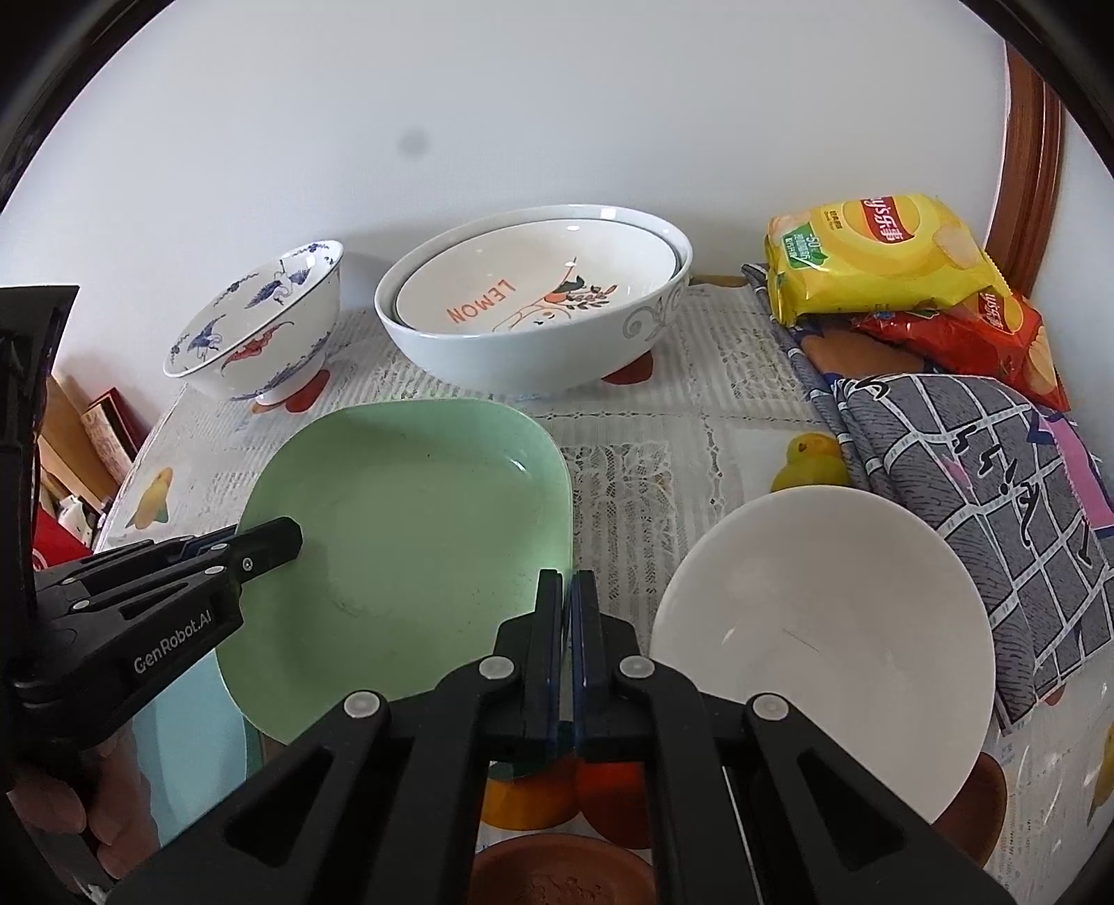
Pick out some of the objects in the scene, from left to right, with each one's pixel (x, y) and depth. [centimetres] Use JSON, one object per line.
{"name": "white round plate", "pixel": [257, 298], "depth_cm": 30.9}
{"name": "blue floral white bowl", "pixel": [263, 337], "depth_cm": 21.7}
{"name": "white round plate", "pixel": [521, 277], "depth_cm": 30.8}
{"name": "white lemon print bowl", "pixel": [551, 299], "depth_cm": 29.6}
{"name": "large white bowl", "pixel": [570, 353], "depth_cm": 19.2}
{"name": "large white bowl", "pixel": [842, 604], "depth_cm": 14.2}

